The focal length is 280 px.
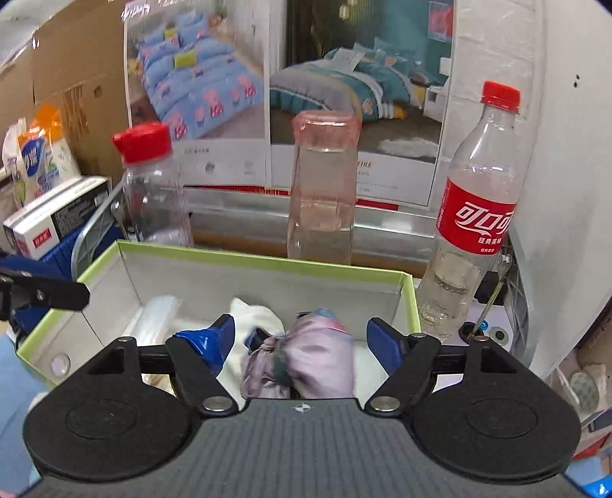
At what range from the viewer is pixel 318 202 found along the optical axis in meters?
0.219

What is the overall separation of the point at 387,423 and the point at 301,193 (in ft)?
0.631

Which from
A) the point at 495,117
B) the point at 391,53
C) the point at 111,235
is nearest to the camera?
the point at 495,117

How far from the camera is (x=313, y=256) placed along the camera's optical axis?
0.792 feet

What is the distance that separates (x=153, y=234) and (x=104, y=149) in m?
0.245

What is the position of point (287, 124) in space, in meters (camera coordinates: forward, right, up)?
(0.297, -0.017, 0.141)

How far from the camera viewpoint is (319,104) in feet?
0.914

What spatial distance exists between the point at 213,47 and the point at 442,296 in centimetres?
35.3

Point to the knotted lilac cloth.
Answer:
(318, 356)

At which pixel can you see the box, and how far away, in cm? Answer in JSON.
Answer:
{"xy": [268, 264], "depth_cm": 22.5}

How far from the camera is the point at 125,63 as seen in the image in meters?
0.261

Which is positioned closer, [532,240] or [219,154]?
[532,240]

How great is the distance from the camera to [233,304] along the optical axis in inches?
9.45

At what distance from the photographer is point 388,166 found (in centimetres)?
30.6

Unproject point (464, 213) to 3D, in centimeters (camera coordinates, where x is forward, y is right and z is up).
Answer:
(18.1, 11.5, 2.7)

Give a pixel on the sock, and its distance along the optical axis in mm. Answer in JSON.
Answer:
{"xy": [256, 318], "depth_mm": 229}

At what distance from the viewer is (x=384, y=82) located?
0.253m

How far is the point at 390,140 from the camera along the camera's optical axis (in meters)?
0.289

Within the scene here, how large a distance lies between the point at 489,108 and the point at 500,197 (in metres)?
0.065

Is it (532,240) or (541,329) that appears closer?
(541,329)
